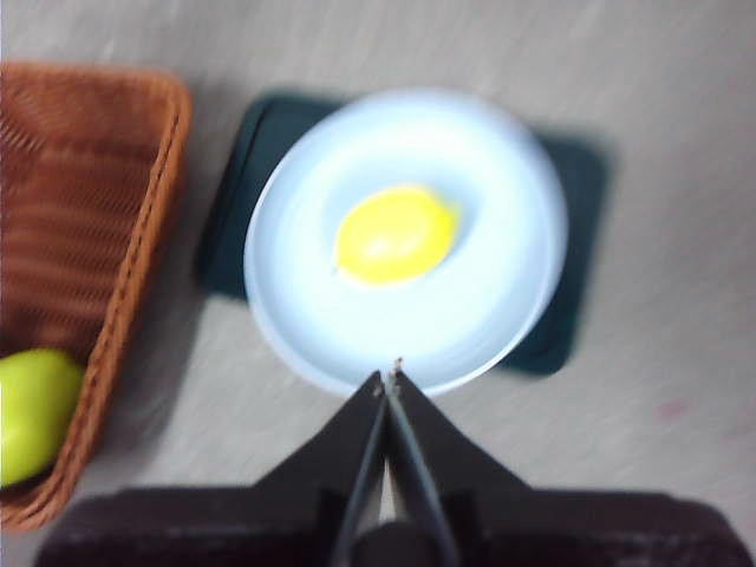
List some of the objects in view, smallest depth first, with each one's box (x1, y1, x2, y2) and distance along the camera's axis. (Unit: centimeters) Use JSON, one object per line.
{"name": "yellow lemon", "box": [335, 184, 458, 285], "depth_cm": 30.2}
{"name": "green fruit", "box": [0, 348, 83, 487], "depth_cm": 33.5}
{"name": "light blue bowl", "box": [245, 90, 567, 395], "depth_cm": 33.5}
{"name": "dark green tray", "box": [197, 93, 608, 374], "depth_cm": 39.9}
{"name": "brown wicker basket", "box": [0, 61, 190, 530], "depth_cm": 41.8}

